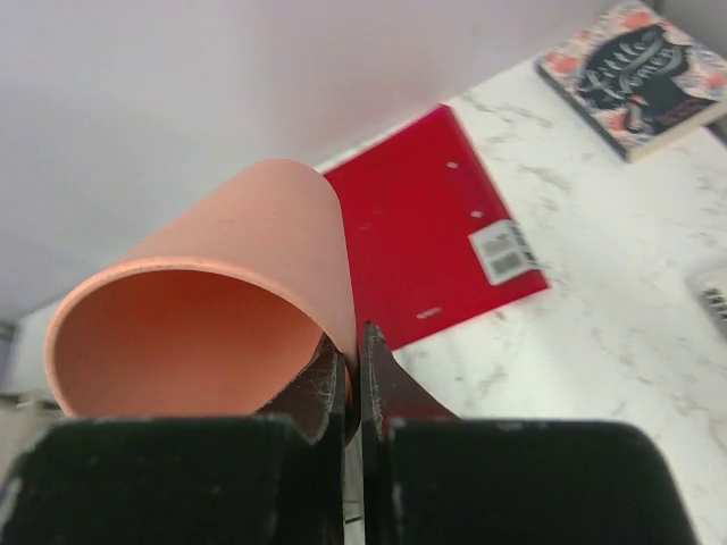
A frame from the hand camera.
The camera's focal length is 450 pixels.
[request] Please report the distance between the lens and the surface at (168, 112). Answer in centimeters.
[reply] around 57.3 cm
[request] For the log: distance between the surface at (315, 139) and the surface at (540, 391), in centimeters?
[reply] around 45.7 cm
[request] what is distance between the surface at (278, 279) and the surface at (299, 301)
Answer in centimeters.
[reply] around 0.7 cm
[request] how far is the surface at (168, 112) from the surface at (626, 269) in real life
Answer in centimeters.
[reply] around 57.0 cm
[request] In this picture, how far from the camera is the surface at (278, 279), in centimeters?
[reply] around 10.8 cm
